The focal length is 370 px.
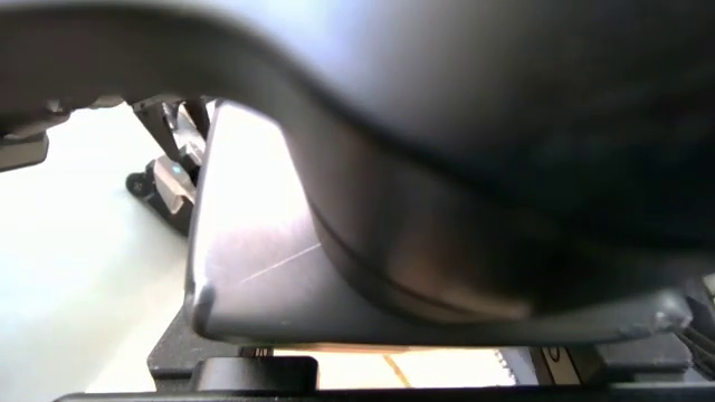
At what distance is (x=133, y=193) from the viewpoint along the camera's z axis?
1.134 m

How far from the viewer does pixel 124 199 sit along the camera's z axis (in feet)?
3.734

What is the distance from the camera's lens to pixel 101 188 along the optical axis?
1089mm
